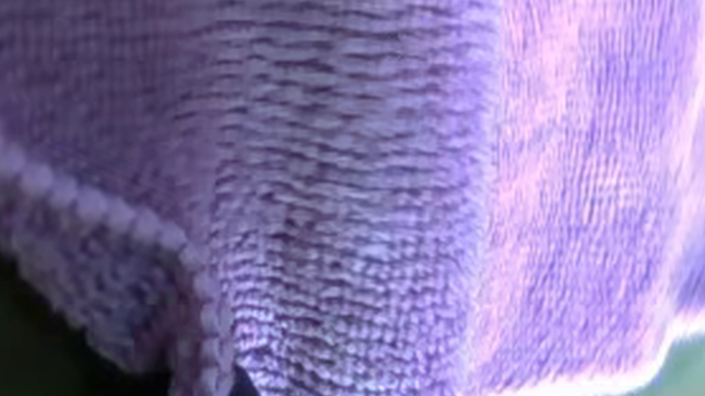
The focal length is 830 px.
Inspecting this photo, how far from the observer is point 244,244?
97mm

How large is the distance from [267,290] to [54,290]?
2.8 centimetres

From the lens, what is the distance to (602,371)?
5.99 inches

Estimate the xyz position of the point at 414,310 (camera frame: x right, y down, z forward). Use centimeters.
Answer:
(0.7, 1.5, 11.4)

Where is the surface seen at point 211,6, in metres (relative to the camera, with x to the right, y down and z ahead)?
(-0.015, -0.020, 0.086)

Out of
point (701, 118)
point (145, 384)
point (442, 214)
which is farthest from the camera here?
point (701, 118)

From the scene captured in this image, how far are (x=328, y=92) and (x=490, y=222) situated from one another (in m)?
0.036

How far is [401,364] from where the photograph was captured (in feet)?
0.381

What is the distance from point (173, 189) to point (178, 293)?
0.037ft

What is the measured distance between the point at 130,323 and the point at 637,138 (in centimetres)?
8.8

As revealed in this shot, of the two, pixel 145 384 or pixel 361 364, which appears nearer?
pixel 145 384

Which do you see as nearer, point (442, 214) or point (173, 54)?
point (173, 54)

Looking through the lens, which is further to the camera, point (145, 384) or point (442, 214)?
point (442, 214)

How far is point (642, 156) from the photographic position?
0.141m

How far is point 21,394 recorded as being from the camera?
3.25 inches

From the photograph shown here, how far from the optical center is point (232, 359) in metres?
0.091

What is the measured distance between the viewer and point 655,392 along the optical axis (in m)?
0.189

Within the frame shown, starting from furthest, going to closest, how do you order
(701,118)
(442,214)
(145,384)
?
(701,118) > (442,214) > (145,384)

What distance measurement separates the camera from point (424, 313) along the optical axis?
0.115 m

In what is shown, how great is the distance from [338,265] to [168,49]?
0.036 m

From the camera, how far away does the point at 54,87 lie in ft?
0.252

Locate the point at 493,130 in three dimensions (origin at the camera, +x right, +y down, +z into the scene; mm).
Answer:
(18, -9, 116)
